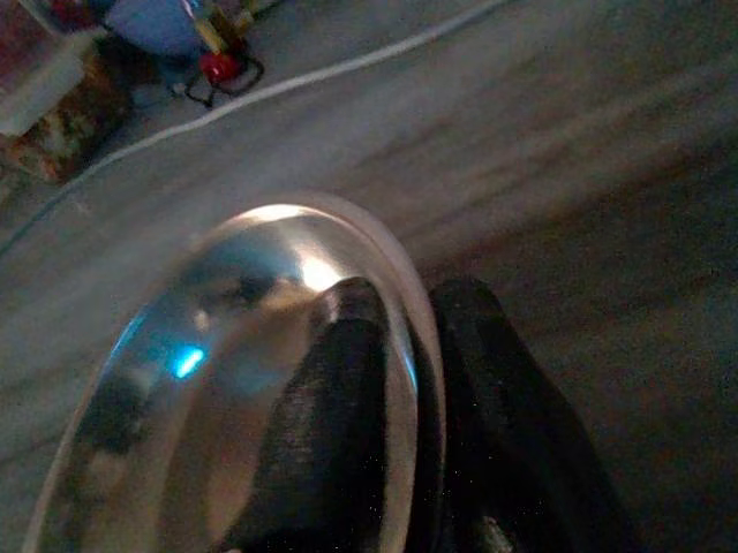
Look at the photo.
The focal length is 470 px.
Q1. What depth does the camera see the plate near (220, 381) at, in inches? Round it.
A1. 6 in

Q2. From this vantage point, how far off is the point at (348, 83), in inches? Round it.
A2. 10 in

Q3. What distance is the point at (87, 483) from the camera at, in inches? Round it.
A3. 6 in

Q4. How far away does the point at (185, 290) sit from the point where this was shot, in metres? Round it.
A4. 0.16 m

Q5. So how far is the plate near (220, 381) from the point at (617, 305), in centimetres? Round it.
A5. 13 cm

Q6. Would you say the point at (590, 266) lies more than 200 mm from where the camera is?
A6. No

